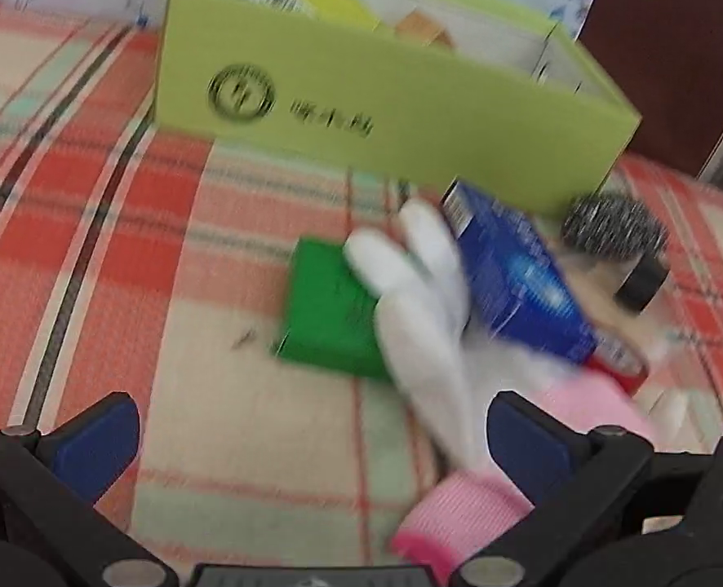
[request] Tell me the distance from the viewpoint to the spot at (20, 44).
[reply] 0.338 meters, roughly.
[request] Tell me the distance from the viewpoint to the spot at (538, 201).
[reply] 0.374 meters, roughly.
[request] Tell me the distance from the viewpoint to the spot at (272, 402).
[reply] 0.229 meters, roughly.
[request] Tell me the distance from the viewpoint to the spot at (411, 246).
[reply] 0.280 meters, roughly.
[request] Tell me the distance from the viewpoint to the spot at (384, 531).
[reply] 0.204 meters, roughly.
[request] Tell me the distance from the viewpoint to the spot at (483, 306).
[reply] 0.268 meters, roughly.
